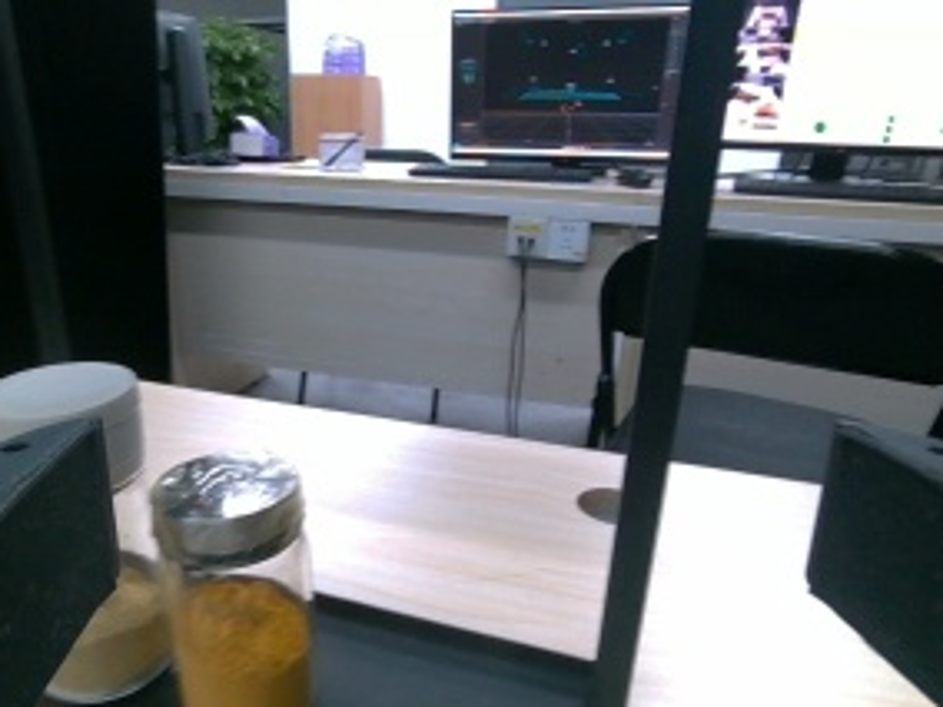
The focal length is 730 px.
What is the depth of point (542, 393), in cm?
181.6
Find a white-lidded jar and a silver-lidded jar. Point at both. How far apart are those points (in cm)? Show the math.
White-lidded jar: at (11, 409), depth ≈ 27.0 cm
Silver-lidded jar: at (227, 499), depth ≈ 28.9 cm
Gap across the image ≈ 8.5 cm
Depth gap = 28.9 − 27.0 = 1.9 cm
Straight-line distance = √(gap across the image² + depth gap²) = √(8.5² + 1.9²) = 8.7 cm
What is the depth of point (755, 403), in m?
1.35
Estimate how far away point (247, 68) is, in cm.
443.2
